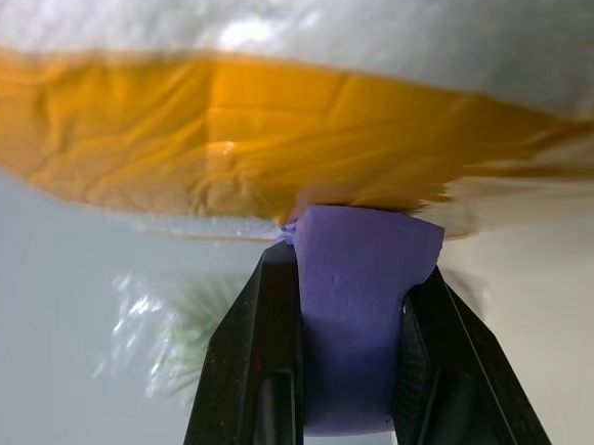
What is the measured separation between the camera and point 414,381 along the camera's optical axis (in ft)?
0.211

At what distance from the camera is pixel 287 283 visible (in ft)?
0.229

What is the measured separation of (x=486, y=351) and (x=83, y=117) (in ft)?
0.253

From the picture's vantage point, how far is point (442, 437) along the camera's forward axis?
2.55 inches

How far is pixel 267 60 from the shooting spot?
54 millimetres

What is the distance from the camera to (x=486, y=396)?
59mm

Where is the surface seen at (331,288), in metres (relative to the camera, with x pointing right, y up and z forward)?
(0.006, -0.011, 0.069)

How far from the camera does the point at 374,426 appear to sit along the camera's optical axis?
0.074m

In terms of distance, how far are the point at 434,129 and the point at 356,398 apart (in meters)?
0.048

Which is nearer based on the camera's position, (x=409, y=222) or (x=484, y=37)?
(x=484, y=37)

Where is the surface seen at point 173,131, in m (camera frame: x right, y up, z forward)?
(-0.021, 0.015, 0.068)

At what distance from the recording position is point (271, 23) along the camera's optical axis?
0.052 metres

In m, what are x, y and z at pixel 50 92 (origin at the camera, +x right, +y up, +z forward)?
(-0.038, 0.020, 0.062)

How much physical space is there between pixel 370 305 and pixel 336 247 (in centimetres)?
1.2

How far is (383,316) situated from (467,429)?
21mm

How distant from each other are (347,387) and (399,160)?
4.1cm

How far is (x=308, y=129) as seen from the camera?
0.063 meters

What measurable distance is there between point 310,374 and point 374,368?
0.44 inches

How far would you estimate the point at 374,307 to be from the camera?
0.070m
